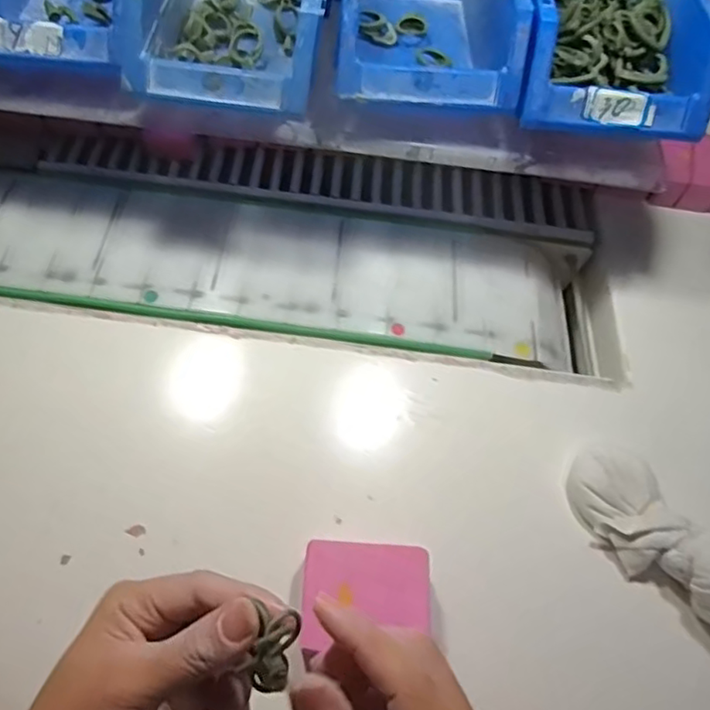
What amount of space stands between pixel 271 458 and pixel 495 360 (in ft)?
1.786

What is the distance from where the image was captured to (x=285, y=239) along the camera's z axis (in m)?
0.483

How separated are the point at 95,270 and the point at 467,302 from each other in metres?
0.294

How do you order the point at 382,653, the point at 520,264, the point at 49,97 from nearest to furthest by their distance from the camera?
the point at 382,653 < the point at 49,97 < the point at 520,264

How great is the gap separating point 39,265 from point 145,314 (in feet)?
0.315

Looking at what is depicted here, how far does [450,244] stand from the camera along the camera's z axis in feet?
1.650

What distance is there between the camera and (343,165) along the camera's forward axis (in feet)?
1.790

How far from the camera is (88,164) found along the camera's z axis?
50.8cm

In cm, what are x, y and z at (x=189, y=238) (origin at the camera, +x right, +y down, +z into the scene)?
(-13.6, -9.6, 47.2)

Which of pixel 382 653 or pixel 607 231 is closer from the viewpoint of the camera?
pixel 382 653

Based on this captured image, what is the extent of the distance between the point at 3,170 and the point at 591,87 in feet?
1.551

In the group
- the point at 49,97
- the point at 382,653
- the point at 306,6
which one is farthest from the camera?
the point at 49,97

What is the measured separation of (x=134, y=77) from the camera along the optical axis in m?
0.360

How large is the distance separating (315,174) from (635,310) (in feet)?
0.966

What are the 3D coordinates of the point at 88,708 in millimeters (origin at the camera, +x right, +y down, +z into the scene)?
(-102, 133, 232)

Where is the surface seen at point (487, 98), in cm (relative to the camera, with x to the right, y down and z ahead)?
(8.9, -17.3, 39.8)

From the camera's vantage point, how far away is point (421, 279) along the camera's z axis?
1.582 ft

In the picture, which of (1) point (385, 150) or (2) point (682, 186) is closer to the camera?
(1) point (385, 150)

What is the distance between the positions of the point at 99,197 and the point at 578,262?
0.424 metres

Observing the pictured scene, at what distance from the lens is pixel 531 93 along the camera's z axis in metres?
0.390

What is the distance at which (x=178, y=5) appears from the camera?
0.402 metres

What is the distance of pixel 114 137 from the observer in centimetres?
50.9
